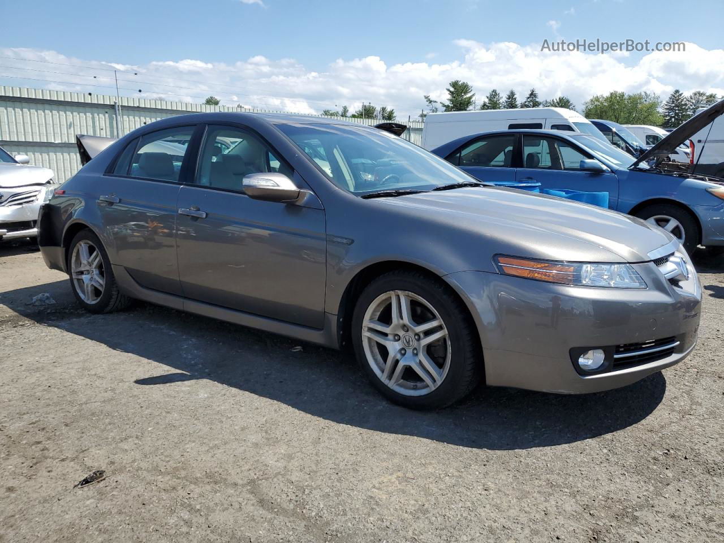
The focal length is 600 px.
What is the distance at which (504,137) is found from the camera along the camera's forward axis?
8.05 m

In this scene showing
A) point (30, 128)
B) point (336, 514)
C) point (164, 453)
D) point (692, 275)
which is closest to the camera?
point (336, 514)

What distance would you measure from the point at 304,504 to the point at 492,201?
203 centimetres

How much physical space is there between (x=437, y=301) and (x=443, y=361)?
36cm

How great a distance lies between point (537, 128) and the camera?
1297 centimetres

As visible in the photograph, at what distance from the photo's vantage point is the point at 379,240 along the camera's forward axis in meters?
3.13

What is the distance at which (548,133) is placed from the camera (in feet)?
25.8

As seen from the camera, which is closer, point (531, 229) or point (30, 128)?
point (531, 229)

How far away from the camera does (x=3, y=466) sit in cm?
259

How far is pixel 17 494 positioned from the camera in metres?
2.38

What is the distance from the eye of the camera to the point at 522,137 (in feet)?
25.9

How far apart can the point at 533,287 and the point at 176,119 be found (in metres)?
3.00

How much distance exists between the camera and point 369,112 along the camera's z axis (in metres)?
61.9

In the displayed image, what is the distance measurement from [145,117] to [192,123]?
58.6 ft

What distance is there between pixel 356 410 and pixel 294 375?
24.3 inches

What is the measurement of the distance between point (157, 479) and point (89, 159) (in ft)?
19.7

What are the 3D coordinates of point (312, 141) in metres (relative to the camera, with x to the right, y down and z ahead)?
(-0.32, -0.83, 3.82)

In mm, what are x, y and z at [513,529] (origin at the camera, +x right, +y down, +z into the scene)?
(551, 941, 2178)

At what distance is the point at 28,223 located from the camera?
25.9 feet

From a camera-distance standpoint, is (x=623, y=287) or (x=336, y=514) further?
(x=623, y=287)

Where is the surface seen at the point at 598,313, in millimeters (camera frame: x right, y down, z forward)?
(1063, 187, 2689)

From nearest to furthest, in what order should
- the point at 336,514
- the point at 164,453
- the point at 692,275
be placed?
the point at 336,514, the point at 164,453, the point at 692,275
